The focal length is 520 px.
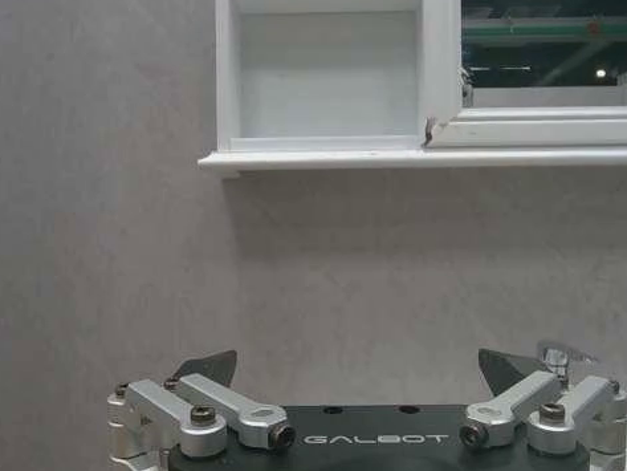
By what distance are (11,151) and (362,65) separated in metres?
0.537

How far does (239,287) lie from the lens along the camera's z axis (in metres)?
0.766

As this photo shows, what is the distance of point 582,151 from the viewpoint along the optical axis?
63.0 centimetres

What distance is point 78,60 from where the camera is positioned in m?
0.769

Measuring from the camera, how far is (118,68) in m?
0.767

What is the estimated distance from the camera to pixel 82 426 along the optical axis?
2.574ft

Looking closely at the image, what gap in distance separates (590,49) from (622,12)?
6.4 centimetres

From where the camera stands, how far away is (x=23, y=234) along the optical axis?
0.779m

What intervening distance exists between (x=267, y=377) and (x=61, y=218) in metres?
0.388

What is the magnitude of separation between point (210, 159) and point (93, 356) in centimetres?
36.5

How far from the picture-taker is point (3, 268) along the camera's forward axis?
781 mm

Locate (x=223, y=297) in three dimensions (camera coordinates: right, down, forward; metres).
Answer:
(-0.132, 0.092, 0.768)

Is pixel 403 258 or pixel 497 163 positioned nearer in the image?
pixel 497 163

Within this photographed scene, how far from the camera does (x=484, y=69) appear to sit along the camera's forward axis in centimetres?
68.1

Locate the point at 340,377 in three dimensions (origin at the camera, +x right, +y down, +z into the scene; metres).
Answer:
(0.041, 0.210, 0.758)

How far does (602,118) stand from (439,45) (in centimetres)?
22.5

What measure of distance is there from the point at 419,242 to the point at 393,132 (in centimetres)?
16.5

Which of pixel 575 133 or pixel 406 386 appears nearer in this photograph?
pixel 575 133

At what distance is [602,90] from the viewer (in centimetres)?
67.3

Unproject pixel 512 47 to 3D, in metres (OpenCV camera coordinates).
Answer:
(0.267, -0.253, 0.675)

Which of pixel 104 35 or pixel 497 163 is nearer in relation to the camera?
pixel 497 163
